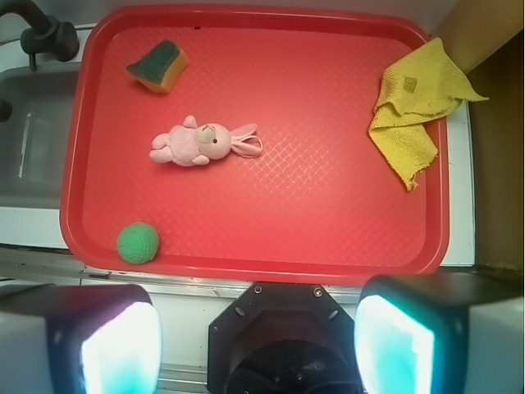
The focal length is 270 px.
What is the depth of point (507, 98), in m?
0.244
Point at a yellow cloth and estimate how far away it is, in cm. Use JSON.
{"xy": [414, 106], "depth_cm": 29.0}
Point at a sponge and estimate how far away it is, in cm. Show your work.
Pixel: (157, 66)
Opposite edges: (143, 84), (179, 47)
Apparent size = √((179 - 143)² + (84 - 47)²) = 52 px
Real size ≈ 5.6 cm
Distance = focal length × real size / apparent size = 270 × 5.6 / 52 = 29.1 cm
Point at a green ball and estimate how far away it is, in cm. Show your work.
Pixel: (138, 243)
Opposite edges: (117, 243), (159, 243)
Apparent size = 159 - 117 = 42 px
Real size ≈ 4.0 cm
Distance = focal length × real size / apparent size = 270 × 4.0 / 42 = 25.7 cm
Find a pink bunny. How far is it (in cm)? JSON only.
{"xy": [203, 144], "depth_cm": 26.5}
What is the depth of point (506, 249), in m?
0.249
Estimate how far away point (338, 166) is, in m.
0.294
